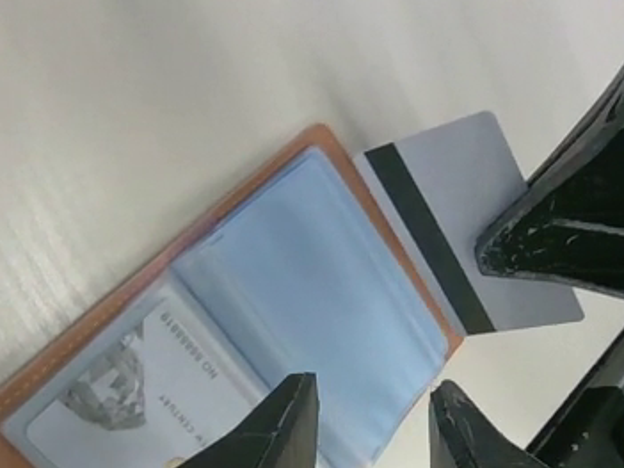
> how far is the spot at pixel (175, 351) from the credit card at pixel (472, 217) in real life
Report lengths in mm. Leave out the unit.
105
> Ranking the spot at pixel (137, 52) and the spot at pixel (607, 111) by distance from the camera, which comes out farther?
spot at pixel (137, 52)
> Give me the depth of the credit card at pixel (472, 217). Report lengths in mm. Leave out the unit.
231
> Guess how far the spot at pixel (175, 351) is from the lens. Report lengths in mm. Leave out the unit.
203
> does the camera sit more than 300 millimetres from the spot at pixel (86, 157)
No.
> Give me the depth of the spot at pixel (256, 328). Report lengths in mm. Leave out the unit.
221
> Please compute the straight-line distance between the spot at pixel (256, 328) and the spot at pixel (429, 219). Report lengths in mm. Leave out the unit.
71
